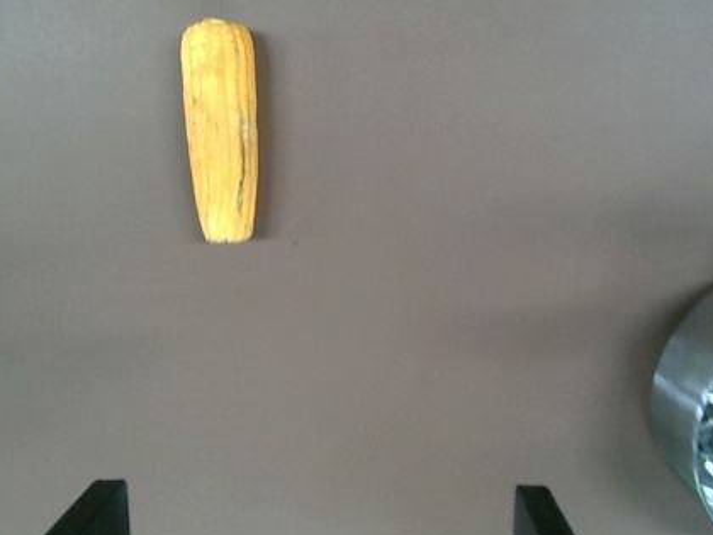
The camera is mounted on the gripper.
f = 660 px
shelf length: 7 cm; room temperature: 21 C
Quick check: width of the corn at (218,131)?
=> 2 in
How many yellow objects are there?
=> Just one.
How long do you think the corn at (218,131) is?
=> 6 in
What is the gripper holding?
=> Nothing, it's empty.
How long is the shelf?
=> The shelf is 7 cm long.
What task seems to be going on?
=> The gripper may be about to pick something up from the grey surface.
